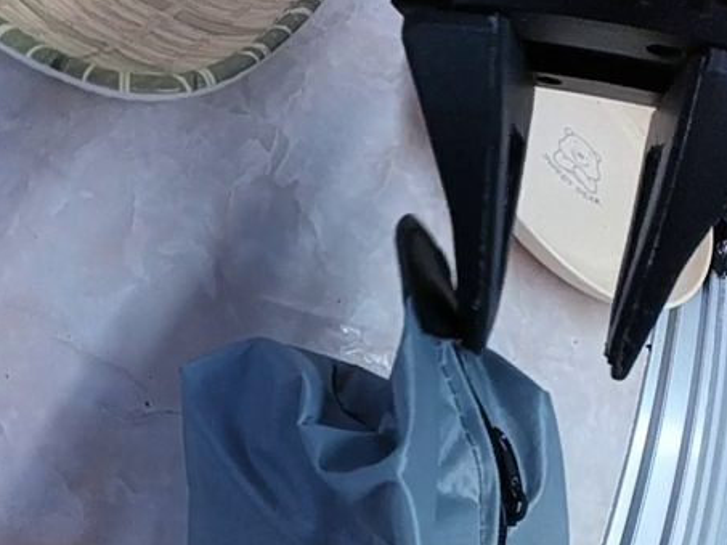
> Depth estimate for point [620, 199], please. Use cm. Tell me briefly.
From the lens, point [620, 199] is about 31.3 cm away.
> i need the depth for point [477, 435]
Use cm. Tell me briefly.
The estimated depth of point [477, 435] from the camera is 11.2 cm.
> How far is point [519, 132] from point [620, 199] in cm? Tell me briefly.
distance from point [519, 132] to point [620, 199] is roughly 21.9 cm
> I'd like to know how much farther point [316, 326] is than point [660, 205] from where the camera is. Use cm. Tell me briefly.
The depth gap between point [660, 205] and the farther point [316, 326] is 10.4 cm.
> How far from the camera would you say point [604, 337] is in cm? Tell me briefly.
Along the camera's viewing axis, point [604, 337] is 27.1 cm out.
